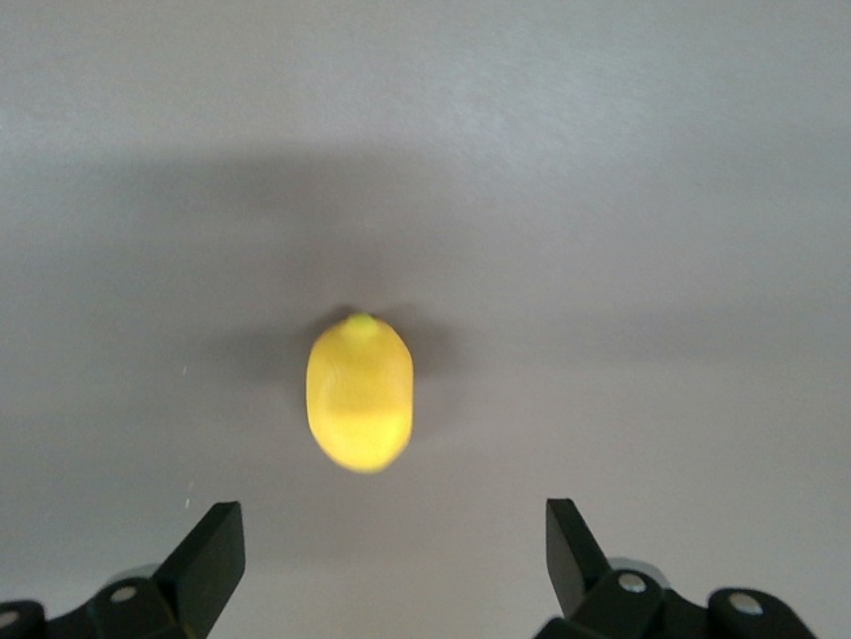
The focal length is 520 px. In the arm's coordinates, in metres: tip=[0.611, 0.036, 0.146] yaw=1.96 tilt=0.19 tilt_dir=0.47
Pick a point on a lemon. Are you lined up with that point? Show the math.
Lemon: at (358, 392)
Going straight down, the gripper lands at: (402, 368)
Error right in the image ≈ -0.022 m
Error up in the image ≈ -0.006 m
Image right, in the arm's axes = (cos(yaw), sin(yaw)) = (cos(1.96), sin(1.96)) = (-0.379, 0.925)
Image up, in the arm's axes = (-sin(yaw), cos(yaw)) = (-0.925, -0.379)
Move = error right × image right + error up × image up = -0.022 × (-0.379, 0.925) + (-0.006) × (-0.925, -0.379) = (0.014, -0.018) m
New position = tip + move = (0.611, 0.036) + (0.014, -0.018) = (0.625, 0.018) m
Length of the move = √(0.014² + (-0.018)²) = 0.023 m
Lined up (within 0.02 m)? 0.023 ≥ 0.02, so no
